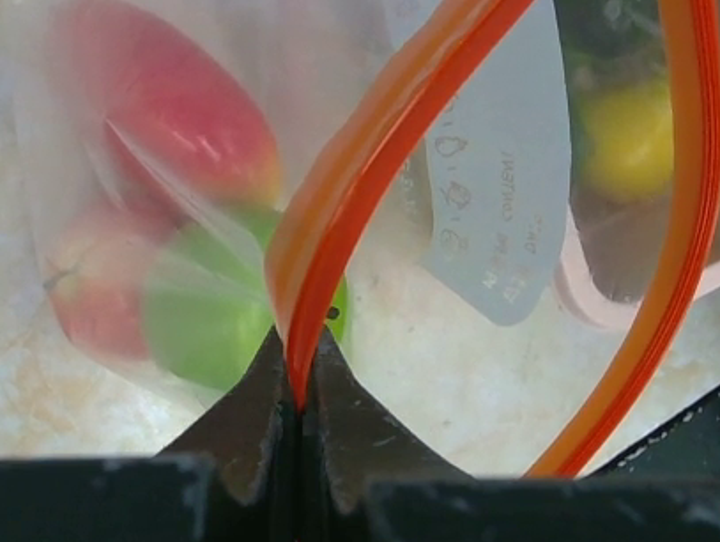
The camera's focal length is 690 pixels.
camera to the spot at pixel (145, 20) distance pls Depth: 34.3 cm.
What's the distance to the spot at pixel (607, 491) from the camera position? About 3.5 cm.
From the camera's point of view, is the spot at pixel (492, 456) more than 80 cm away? No
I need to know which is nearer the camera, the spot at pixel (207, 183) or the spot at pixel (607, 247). Should be the spot at pixel (207, 183).
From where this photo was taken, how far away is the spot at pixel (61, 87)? Maybe 33.1 cm.
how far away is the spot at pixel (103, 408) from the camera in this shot Roughly 35.2 cm from the viewpoint.
